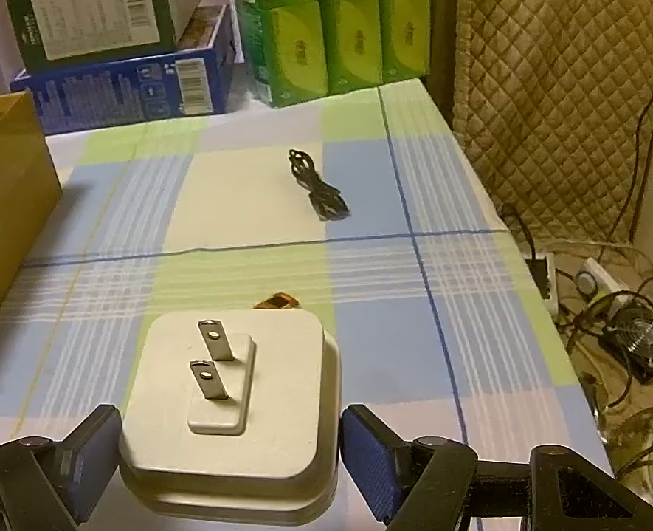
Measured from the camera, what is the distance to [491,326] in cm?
40.1

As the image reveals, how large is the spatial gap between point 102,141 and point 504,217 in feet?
2.181

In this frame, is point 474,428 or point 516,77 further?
point 516,77

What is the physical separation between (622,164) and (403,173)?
1.861 feet

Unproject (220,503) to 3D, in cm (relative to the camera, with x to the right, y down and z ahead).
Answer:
(-2.4, 5.7, 12.1)

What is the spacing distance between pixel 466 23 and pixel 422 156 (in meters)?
0.302

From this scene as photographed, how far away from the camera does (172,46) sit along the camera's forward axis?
2.020 feet

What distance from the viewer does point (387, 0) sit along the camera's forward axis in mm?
660

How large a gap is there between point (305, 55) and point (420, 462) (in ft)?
2.092

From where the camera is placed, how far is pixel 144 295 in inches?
17.12

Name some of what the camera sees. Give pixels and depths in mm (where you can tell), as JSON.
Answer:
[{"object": "cable", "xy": [316, 193]}, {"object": "car", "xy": [277, 300]}, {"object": "plug", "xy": [229, 408], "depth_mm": 128}]

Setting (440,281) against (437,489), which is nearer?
(437,489)

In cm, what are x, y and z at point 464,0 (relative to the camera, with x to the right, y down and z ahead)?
(21.0, -37.5, 71.4)

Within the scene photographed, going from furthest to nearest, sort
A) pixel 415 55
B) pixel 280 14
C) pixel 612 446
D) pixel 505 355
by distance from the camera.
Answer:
pixel 415 55, pixel 280 14, pixel 612 446, pixel 505 355

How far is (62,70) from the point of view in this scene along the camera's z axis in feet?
2.007

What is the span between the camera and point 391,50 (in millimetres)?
707

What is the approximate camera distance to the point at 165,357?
0.142m

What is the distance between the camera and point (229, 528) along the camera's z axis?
28.3 cm
